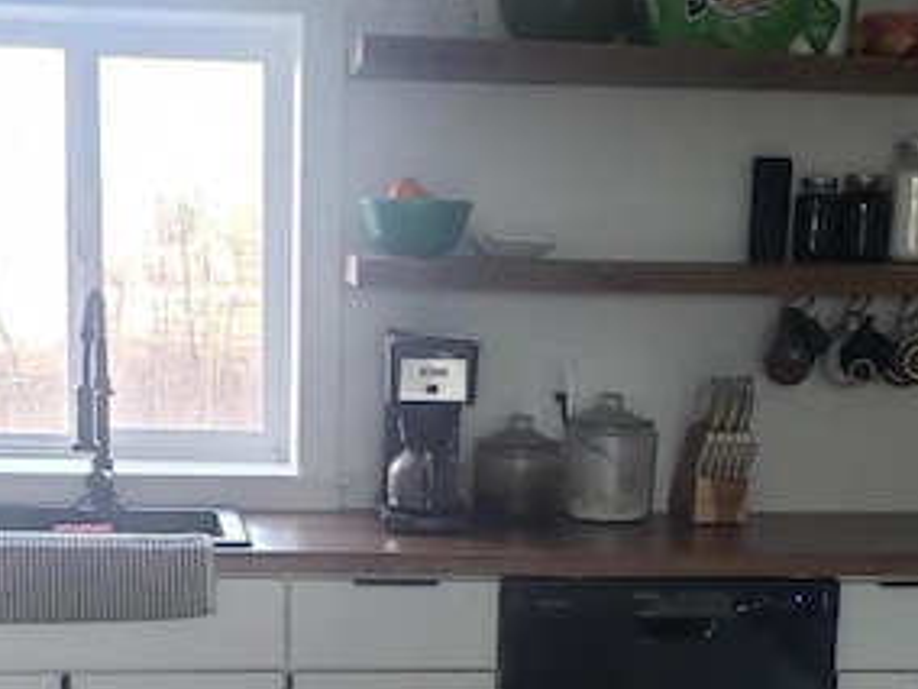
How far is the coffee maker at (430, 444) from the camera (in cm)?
357.6
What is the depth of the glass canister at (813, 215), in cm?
374.0
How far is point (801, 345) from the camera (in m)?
3.84
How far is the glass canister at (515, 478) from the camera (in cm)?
365.0
